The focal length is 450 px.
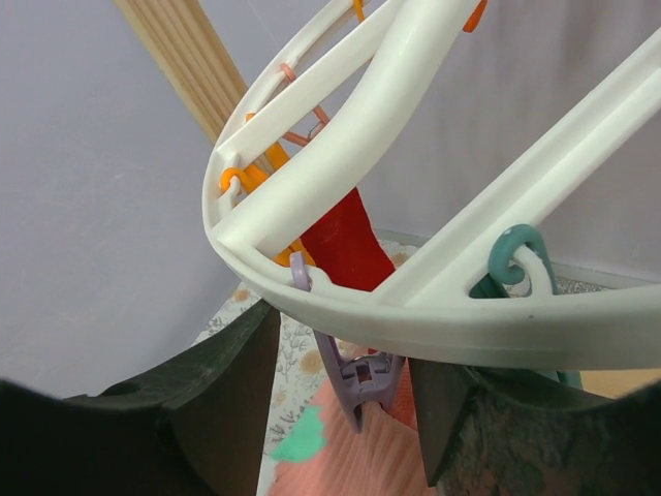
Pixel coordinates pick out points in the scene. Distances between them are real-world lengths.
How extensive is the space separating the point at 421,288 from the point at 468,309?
16 mm

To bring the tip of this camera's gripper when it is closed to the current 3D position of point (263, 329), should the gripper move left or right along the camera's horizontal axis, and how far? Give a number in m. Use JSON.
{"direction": "left", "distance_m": 0.020}

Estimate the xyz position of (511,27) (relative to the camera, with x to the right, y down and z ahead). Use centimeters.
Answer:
(17.1, -20.8, 41.4)

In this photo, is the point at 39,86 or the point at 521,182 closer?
the point at 521,182

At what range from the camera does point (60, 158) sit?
0.631 metres

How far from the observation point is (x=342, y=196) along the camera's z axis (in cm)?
16.0

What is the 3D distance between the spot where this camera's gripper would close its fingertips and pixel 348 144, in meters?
0.056

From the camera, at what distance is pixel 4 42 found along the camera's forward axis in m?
0.562

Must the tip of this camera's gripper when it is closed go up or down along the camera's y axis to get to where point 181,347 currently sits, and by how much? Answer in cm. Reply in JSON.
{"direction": "down", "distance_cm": 16.0}

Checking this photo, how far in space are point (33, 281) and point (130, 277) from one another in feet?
0.451

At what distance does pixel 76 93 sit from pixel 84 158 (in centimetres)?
8.9

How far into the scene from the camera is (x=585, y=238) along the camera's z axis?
0.552 m

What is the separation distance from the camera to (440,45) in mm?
157

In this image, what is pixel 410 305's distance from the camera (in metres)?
0.097

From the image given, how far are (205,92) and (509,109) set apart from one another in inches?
12.80

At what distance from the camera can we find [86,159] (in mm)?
654

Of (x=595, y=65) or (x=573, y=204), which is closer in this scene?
(x=595, y=65)

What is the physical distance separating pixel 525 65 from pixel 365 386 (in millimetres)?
398

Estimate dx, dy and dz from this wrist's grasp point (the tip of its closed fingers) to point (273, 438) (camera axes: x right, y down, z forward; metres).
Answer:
(-0.081, 0.237, 0.451)

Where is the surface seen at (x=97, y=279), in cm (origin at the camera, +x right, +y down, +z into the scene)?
(-36.0, 4.9, 69.8)

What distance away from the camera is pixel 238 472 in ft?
0.273

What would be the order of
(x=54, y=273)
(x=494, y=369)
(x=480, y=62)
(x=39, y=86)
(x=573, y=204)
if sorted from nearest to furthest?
(x=494, y=369)
(x=480, y=62)
(x=573, y=204)
(x=39, y=86)
(x=54, y=273)

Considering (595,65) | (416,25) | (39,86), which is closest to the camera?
(416,25)

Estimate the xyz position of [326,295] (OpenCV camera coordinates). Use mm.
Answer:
(-1, 11, 108)

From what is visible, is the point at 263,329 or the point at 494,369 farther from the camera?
the point at 263,329

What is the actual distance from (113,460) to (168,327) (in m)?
0.814

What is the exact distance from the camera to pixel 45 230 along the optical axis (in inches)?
24.96
